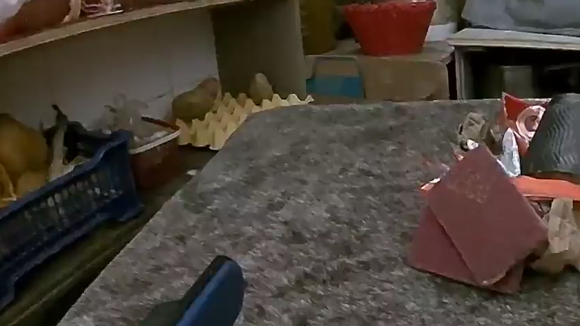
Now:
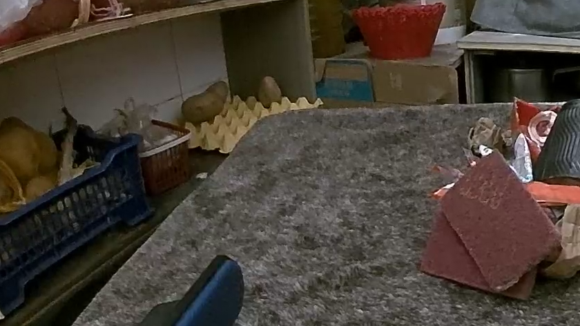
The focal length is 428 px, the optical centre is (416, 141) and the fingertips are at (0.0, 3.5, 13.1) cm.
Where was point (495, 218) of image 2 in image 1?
[481, 212]
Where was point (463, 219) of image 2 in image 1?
[449, 214]
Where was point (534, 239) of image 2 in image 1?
[521, 233]
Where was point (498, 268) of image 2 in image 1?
[485, 262]
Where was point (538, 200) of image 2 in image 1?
[525, 194]
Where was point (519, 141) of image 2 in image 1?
[507, 136]
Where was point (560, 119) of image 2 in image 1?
[548, 114]
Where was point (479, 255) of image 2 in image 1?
[465, 249]
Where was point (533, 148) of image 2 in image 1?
[521, 143]
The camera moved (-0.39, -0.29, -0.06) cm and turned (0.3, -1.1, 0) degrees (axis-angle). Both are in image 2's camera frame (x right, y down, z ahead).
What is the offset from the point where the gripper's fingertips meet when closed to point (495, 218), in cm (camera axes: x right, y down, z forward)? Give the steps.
Same point in image 1: (481, 212)
Lens distortion: small
Corrected for the turn = (481, 212) rotated by (-0.3, 1.1, 0) degrees = (489, 215)
Parallax in x = 489 − 495 = -6 px, too small to triangulate
Depth ≈ 27.1 cm
Right of the camera ≈ 5.2 cm
Down from the camera ≈ 5.0 cm
From the fingertips = (right, down, depth) − fingertips = (5.2, 5.0, 27.1) − (0.0, 3.5, 13.1) = (5.2, 1.5, 14.0) cm
Between the fingers? no
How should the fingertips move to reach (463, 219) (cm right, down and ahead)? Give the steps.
Same point in image 1: (449, 214)
Lens distortion: small
Corrected for the turn = (449, 214) rotated by (-0.3, 1.1, 0) degrees = (457, 216)
Parallax in x = 457 − 463 = -6 px, too small to triangulate
Depth ≈ 28.6 cm
Right of the camera ≈ 3.2 cm
Down from the camera ≈ 5.4 cm
From the fingertips = (right, down, depth) − fingertips = (3.2, 5.4, 28.6) − (0.0, 3.5, 13.1) = (3.2, 1.9, 15.5) cm
Between the fingers? no
